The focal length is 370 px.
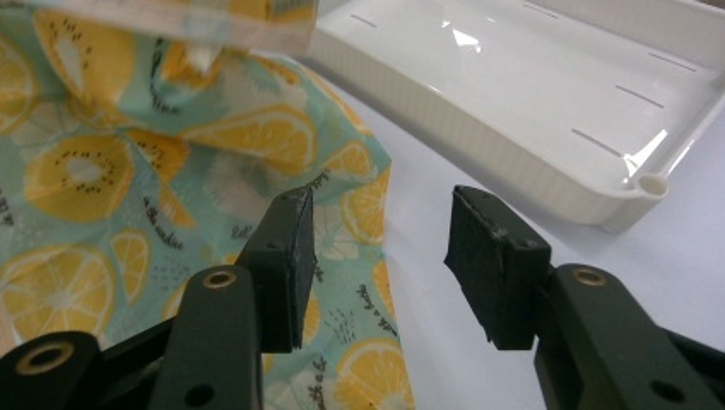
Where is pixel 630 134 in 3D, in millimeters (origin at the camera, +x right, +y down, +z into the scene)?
(185, -49, 255)

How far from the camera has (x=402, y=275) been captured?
0.699 feet

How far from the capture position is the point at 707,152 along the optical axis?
0.245m

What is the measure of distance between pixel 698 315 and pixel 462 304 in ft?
0.386

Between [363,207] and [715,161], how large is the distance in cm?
23.3

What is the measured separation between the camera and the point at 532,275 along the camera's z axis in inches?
2.94

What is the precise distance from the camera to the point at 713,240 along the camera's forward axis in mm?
211

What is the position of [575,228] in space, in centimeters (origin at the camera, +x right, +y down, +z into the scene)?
(12.8, 1.4, 22.2)

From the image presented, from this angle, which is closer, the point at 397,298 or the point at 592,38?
the point at 397,298

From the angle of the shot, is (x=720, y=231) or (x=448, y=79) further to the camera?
(x=448, y=79)

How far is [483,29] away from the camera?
0.337 metres

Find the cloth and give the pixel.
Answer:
(129,171)

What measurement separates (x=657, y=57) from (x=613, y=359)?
13.69 inches

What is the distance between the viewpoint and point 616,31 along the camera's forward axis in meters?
0.316

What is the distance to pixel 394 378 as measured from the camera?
174mm

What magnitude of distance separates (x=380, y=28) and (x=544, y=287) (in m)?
0.331

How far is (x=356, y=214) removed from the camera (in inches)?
8.58

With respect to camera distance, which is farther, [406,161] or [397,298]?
[406,161]
